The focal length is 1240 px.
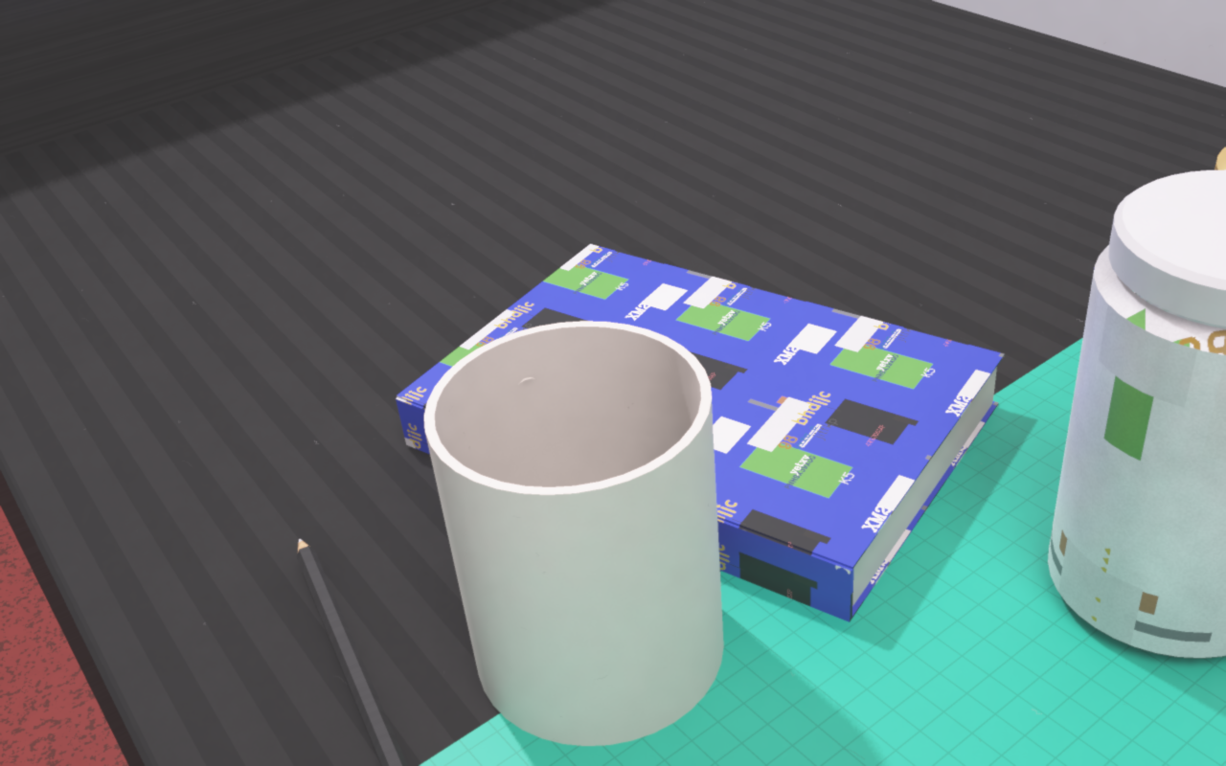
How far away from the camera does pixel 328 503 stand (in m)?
0.512

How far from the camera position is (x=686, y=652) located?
39.2 cm

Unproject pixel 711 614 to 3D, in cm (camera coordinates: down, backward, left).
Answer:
(7.4, -40.0, -3.2)

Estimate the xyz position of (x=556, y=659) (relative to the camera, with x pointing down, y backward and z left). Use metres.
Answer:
(0.084, -0.378, 0.017)

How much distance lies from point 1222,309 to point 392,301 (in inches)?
16.29

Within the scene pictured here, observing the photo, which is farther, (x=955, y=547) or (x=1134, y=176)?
(x=1134, y=176)

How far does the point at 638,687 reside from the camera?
387 millimetres

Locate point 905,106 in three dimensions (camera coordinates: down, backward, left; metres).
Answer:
(-0.173, -0.778, -0.183)

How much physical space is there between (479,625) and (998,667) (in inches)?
6.76

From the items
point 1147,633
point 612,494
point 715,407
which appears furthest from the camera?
point 715,407

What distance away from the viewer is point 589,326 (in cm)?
40.5

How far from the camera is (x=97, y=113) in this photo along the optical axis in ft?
2.824

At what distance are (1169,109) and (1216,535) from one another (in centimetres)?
45.4

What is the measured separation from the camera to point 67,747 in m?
1.567

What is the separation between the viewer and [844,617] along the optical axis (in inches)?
17.06

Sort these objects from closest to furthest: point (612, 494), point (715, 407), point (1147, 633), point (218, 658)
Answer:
1. point (612, 494)
2. point (1147, 633)
3. point (218, 658)
4. point (715, 407)

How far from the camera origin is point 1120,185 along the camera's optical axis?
673 mm

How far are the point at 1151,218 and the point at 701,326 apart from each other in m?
0.222

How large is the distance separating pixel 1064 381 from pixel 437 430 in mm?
294

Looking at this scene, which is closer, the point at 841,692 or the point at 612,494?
the point at 612,494

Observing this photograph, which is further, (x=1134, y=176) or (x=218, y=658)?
(x=1134, y=176)

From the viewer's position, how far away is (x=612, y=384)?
1.367 ft

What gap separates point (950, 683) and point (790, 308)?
0.197 meters
